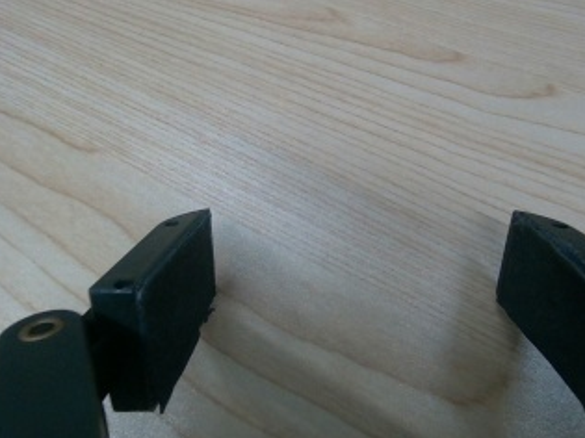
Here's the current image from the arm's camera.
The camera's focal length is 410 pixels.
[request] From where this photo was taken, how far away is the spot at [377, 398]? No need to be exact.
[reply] 4 in.
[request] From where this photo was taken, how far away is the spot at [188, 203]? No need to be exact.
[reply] 5 in.
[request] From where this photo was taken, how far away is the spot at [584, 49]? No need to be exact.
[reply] 6 in.
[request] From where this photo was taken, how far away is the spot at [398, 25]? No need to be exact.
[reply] 6 in.
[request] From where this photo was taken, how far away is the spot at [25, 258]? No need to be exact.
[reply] 4 in.
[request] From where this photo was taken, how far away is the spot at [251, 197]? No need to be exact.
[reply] 5 in.
